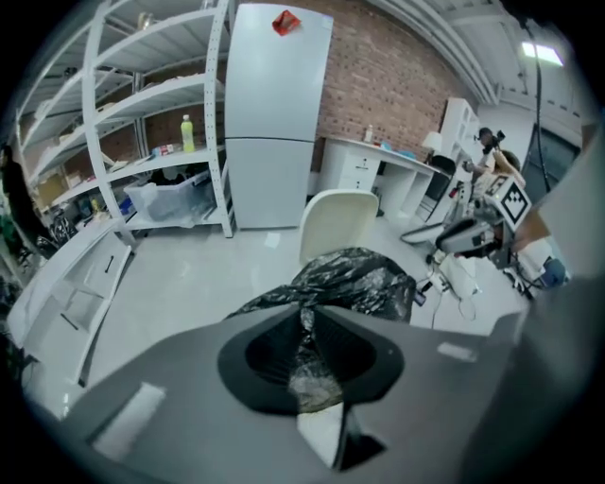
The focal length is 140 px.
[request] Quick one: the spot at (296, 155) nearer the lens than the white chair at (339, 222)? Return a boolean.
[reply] false
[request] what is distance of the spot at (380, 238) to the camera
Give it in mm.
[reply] 1283
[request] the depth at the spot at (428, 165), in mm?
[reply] 1091
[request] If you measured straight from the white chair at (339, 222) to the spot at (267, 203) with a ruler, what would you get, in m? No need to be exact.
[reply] 0.78
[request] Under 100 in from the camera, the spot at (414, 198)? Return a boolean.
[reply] true
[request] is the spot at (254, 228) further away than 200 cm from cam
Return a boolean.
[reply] false
